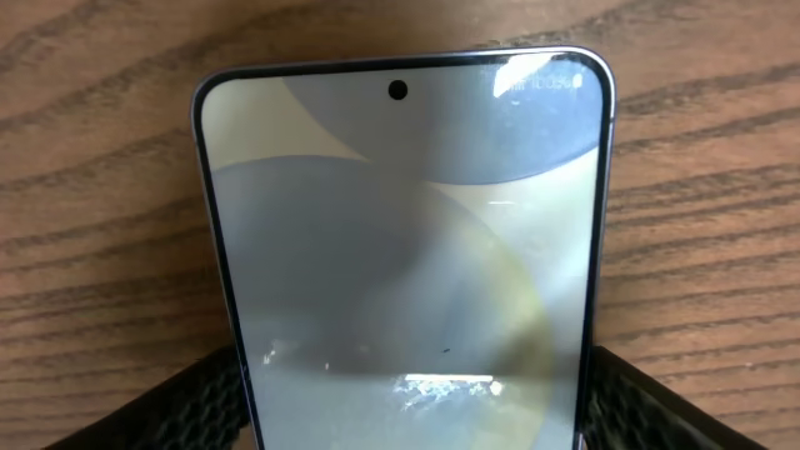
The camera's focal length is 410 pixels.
| the phone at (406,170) lateral offset from the fingertips | Right: 0.2 centimetres. |
